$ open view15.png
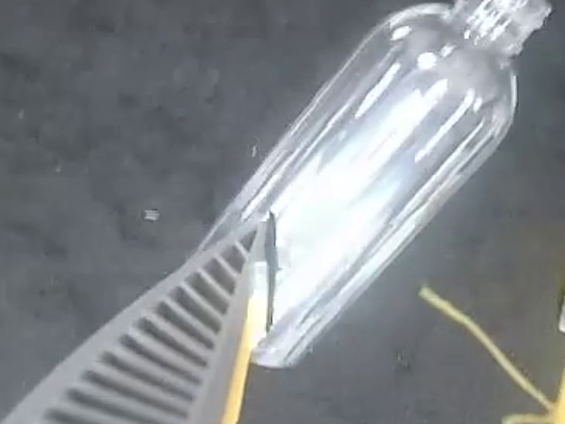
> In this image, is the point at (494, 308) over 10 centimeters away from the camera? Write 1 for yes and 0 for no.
1
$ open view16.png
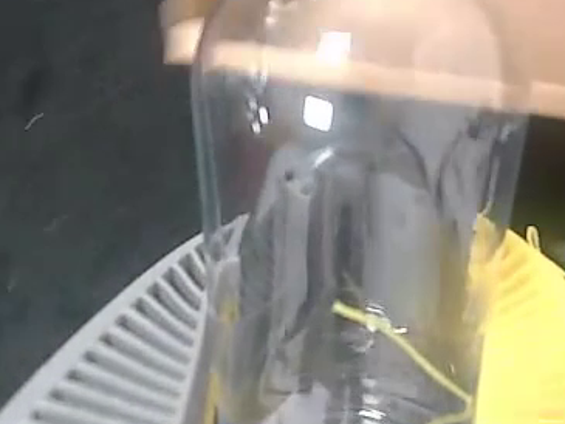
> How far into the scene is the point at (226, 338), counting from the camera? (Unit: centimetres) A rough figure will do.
11
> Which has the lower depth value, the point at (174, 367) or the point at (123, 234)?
point at (174, 367)
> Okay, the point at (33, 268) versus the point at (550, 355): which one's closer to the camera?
point at (550, 355)
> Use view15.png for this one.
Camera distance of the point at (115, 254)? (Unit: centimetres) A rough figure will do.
22
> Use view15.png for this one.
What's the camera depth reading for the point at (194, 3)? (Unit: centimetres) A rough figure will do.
18
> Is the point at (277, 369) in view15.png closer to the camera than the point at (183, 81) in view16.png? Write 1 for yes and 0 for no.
0
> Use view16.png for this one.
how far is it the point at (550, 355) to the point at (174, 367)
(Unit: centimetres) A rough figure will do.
5
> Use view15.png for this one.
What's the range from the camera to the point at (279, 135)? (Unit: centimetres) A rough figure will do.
20
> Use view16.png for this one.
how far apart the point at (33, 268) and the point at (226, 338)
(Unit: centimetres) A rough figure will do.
12
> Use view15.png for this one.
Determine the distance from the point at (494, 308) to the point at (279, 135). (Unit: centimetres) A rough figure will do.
9
